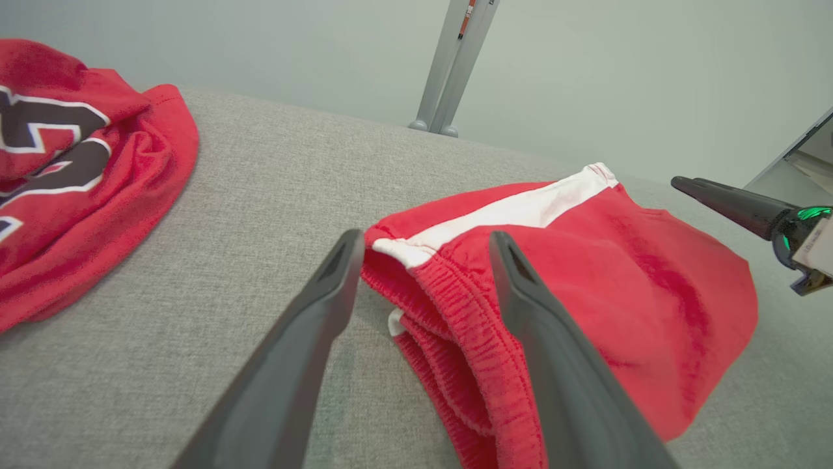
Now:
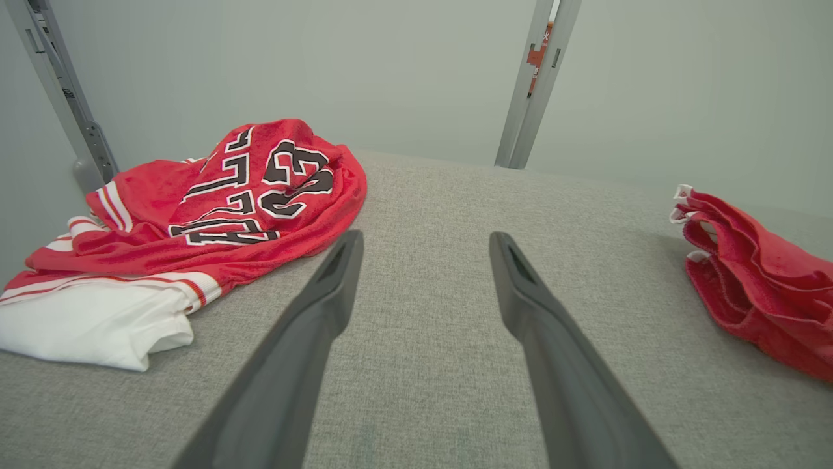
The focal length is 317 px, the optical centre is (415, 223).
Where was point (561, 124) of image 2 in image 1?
[494, 76]
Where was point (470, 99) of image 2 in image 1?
[389, 33]
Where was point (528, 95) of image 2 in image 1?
[459, 36]
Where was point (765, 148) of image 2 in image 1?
[683, 123]
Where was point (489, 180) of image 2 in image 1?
[398, 153]
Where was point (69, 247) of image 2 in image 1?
out of view
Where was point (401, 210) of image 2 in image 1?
[249, 208]
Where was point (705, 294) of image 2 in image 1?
hidden
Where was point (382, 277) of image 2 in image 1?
[179, 359]
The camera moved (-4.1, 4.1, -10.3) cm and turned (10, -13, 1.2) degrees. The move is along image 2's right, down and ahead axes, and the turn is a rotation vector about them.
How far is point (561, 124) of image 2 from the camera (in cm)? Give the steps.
In image 1: (494, 76)
Lens distortion: small
Corrected for the turn = (494, 76) rotated by (-10, 13, -1.2) degrees = (566, 127)
Parallax in x = 566 - 561 = 5 px, too small to triangulate
Depth by eye ≈ 68.9 cm
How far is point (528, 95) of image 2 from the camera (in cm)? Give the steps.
In image 1: (459, 36)
Lens distortion: small
Corrected for the turn = (459, 36) rotated by (-10, 13, -1.2) degrees = (526, 95)
Parallax in x = 526 - 528 = -2 px, too small to triangulate
Depth by eye ≈ 66.9 cm
